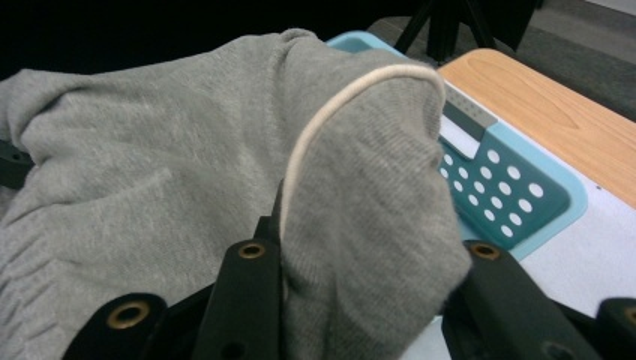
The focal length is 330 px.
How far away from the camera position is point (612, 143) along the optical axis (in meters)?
0.28

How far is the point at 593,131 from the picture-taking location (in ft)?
0.97

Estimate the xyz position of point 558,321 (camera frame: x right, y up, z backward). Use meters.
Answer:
(0.040, -0.024, -0.054)

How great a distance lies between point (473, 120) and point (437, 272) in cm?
15.7

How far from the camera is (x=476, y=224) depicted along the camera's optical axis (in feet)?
0.79

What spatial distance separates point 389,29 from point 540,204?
1385mm

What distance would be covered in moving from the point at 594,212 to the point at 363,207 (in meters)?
0.25

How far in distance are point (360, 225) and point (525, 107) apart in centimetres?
33.3

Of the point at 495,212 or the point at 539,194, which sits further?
the point at 495,212

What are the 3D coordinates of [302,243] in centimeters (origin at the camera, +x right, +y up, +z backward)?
(-0.4, -1.5, -8.0)

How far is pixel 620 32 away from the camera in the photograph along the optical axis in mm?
1225

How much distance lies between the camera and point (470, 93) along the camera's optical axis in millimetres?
342

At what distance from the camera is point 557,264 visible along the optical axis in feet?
0.70

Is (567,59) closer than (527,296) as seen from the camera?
No

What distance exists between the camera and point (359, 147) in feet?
0.24

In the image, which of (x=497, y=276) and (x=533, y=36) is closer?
(x=497, y=276)

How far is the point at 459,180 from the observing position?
0.23m

